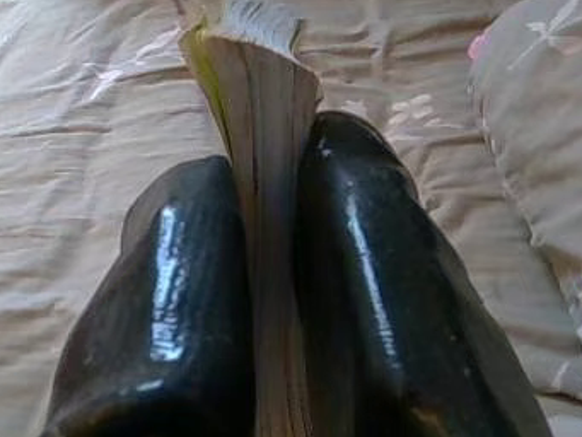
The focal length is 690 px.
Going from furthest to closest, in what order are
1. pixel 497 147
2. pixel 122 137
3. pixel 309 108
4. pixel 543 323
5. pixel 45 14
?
pixel 45 14 → pixel 122 137 → pixel 497 147 → pixel 543 323 → pixel 309 108

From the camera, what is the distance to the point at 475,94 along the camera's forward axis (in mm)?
620

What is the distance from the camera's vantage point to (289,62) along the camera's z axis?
0.283ft

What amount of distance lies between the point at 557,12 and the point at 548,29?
0.065 ft

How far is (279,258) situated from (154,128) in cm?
60.7

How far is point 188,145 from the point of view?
0.649 m

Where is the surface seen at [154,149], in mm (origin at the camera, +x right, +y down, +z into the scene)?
(-134, -66, 649)

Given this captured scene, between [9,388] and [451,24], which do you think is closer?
[9,388]

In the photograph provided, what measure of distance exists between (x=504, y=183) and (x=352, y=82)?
0.212m

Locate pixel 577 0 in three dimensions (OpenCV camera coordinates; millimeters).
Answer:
(229, -174, 562)

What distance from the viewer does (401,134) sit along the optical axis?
2.092ft

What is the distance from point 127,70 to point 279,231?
2.288 ft

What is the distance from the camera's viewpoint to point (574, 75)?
516mm

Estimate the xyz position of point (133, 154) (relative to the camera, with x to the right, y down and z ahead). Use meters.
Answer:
(-0.153, -0.061, 0.647)

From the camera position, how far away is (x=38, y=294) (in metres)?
0.529

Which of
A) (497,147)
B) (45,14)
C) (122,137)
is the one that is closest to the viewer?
(497,147)

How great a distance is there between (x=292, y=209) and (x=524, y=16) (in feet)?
1.870

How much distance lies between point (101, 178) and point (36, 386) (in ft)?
0.724

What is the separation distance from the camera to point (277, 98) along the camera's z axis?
0.086 meters

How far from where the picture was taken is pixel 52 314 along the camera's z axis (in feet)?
1.683

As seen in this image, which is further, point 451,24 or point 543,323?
point 451,24

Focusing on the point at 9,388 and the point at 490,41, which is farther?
the point at 490,41

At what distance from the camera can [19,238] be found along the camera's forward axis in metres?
0.576
